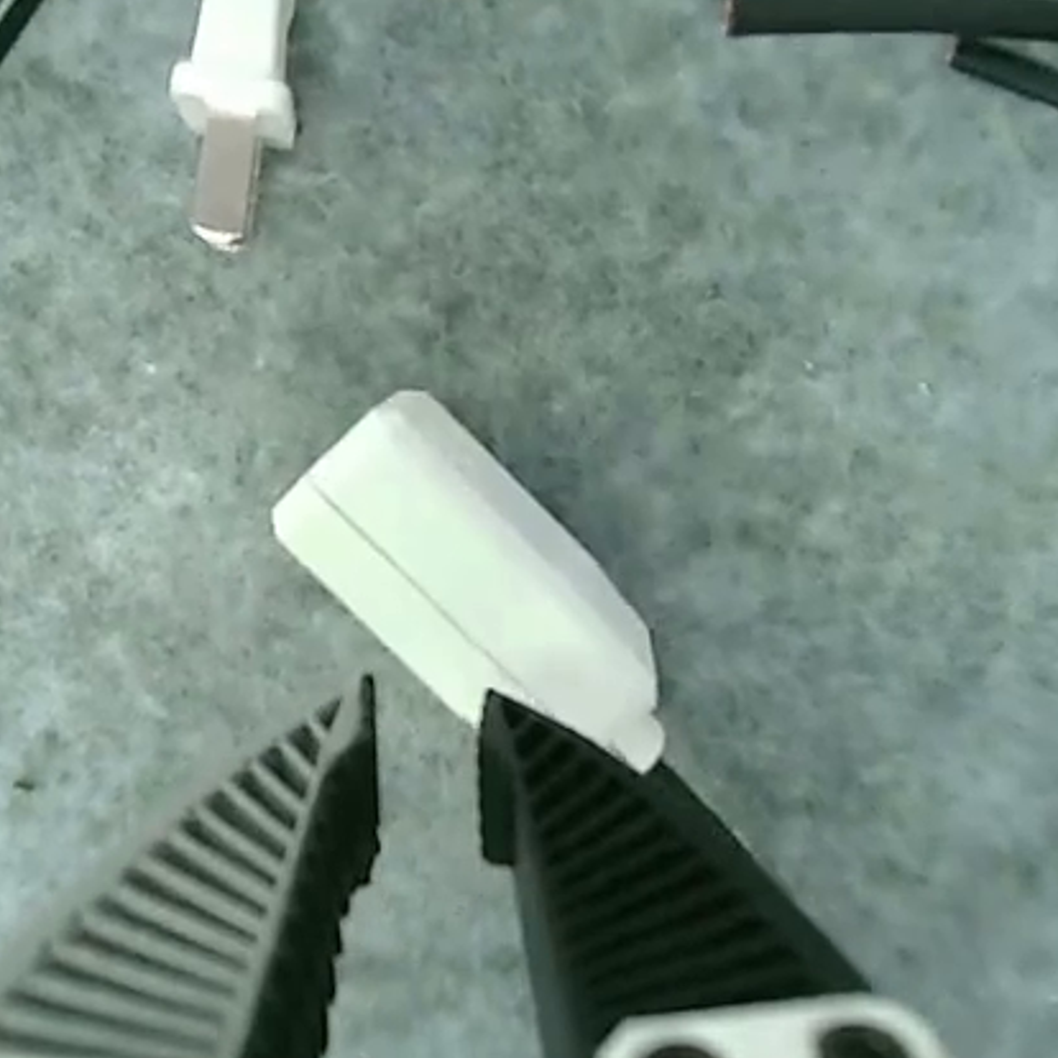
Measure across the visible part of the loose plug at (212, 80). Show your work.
True size ≈ 1.2 cm
Endpoints: (169, 81), (287, 79)
Size in the image = √((287 − 169)² + (81 − 79)²) = 118 px
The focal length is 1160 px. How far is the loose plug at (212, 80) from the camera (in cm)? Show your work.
Distance from the camera = focal length × true size ÷ size in the image = 1160 × 1.2 ÷ 118 = 11.8 cm
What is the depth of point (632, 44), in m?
0.136
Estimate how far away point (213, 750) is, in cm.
14.3
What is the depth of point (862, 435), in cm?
13.9
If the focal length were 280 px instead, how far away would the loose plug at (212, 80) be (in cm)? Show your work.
Distance from the camera = focal length × true size ÷ size in the image = 280 × 1.2 ÷ 118 = 2.8 cm
